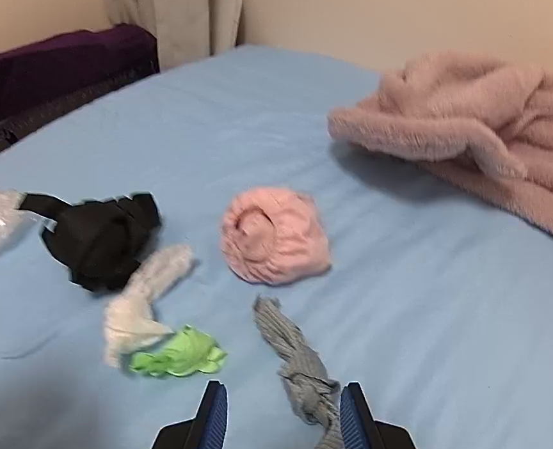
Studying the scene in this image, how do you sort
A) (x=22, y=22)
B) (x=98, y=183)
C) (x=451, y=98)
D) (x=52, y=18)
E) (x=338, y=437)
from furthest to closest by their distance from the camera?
(x=52, y=18) → (x=22, y=22) → (x=98, y=183) → (x=451, y=98) → (x=338, y=437)

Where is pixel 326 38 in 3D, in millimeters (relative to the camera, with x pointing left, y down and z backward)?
(-109, -427, -817)

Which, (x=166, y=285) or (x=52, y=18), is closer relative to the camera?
(x=166, y=285)

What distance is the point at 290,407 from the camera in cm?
25.4

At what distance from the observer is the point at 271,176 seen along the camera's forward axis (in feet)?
1.519

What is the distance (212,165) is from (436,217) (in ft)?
0.893

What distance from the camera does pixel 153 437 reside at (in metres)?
0.237

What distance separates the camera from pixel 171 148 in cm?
52.3

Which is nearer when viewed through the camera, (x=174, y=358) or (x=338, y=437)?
(x=338, y=437)

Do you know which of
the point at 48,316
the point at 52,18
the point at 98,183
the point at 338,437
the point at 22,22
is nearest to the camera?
the point at 338,437

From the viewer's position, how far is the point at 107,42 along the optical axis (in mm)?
842

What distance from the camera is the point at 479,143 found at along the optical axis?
337 mm

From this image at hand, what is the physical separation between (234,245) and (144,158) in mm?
261

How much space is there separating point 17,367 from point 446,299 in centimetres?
38.9

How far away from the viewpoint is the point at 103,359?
11.16 inches

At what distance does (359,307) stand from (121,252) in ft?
0.669

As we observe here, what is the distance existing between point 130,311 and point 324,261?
163 mm

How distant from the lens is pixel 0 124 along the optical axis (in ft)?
2.311

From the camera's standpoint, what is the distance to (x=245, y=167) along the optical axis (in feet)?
1.563

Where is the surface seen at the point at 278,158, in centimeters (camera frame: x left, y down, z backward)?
(-0.3, -8.3, -49.1)

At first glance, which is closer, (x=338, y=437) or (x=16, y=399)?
(x=338, y=437)

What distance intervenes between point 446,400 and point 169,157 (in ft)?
1.407

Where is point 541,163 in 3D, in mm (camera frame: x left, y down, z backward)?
(-319, -89, -398)
